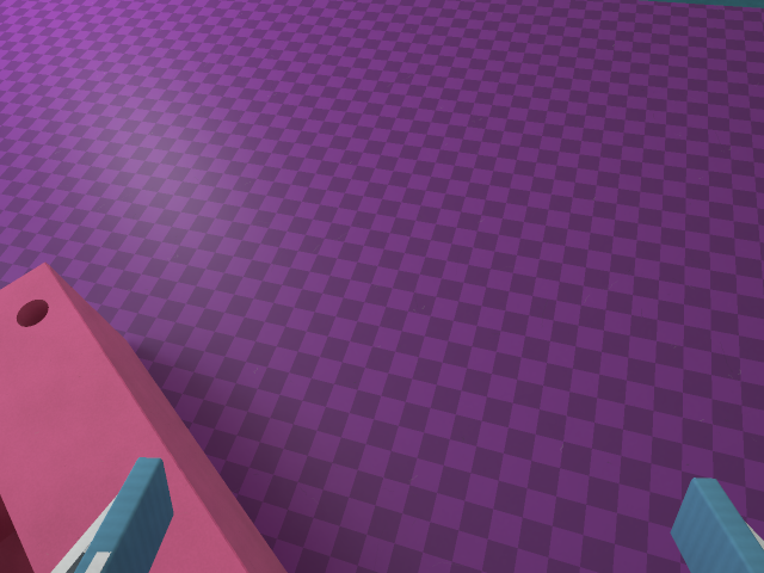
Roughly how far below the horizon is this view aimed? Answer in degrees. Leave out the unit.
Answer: 56
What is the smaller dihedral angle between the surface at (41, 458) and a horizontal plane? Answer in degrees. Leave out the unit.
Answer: 0
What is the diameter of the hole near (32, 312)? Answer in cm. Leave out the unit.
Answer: 1.4
